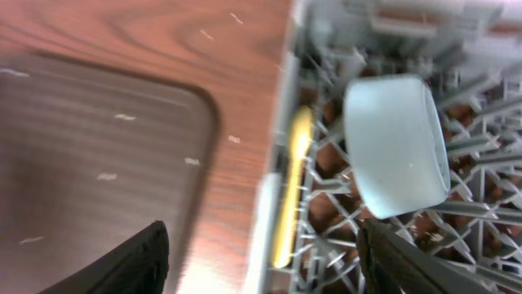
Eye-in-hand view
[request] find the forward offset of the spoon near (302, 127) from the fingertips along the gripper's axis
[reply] Looks like 17.6cm.
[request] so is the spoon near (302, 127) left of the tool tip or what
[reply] no
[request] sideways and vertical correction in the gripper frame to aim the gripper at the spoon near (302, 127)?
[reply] Shift 4.2cm to the right and 2.2cm down.
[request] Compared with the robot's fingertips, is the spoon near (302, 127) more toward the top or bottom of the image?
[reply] The spoon near (302, 127) is closer to the top edge than the robot's fingertips.
